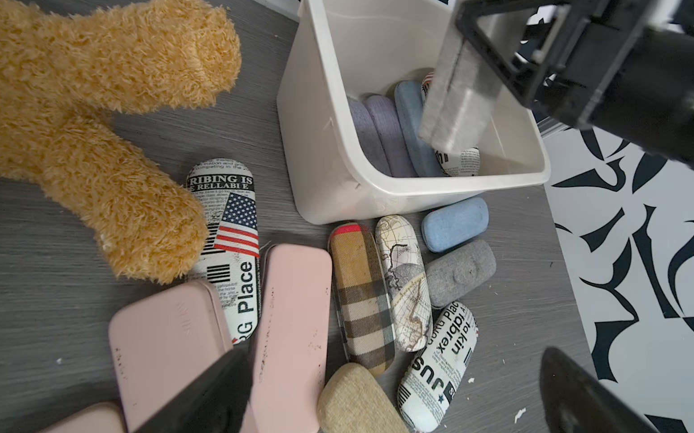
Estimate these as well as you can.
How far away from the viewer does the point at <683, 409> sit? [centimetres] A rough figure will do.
52 centimetres
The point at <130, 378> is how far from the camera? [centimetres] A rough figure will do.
24 centimetres
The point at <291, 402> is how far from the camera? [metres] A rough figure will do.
0.29 metres
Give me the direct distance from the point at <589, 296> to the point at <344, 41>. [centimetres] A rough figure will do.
78 centimetres
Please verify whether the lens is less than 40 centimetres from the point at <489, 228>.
no
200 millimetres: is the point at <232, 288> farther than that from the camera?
yes
